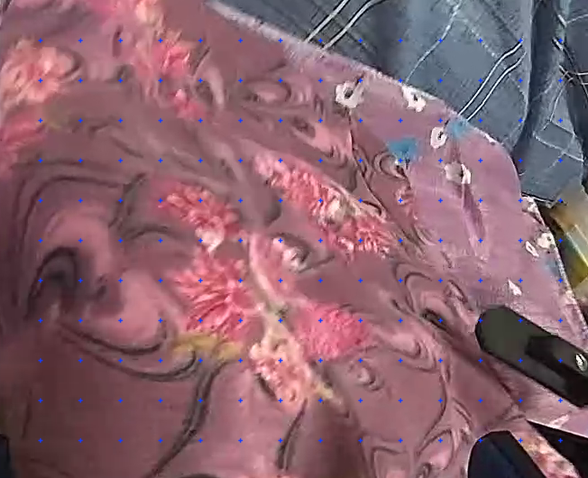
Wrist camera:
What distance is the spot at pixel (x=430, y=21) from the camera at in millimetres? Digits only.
311
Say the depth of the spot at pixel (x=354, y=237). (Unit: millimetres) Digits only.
197
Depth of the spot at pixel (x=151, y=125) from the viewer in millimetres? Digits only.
134
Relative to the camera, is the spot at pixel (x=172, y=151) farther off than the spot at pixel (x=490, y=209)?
no
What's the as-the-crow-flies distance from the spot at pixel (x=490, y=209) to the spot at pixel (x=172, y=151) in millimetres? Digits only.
335
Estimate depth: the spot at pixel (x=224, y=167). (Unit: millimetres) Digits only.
151
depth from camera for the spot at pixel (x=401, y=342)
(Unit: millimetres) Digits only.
174
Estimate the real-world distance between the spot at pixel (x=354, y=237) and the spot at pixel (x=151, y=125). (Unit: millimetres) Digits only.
89
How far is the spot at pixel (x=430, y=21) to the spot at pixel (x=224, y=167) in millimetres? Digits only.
220
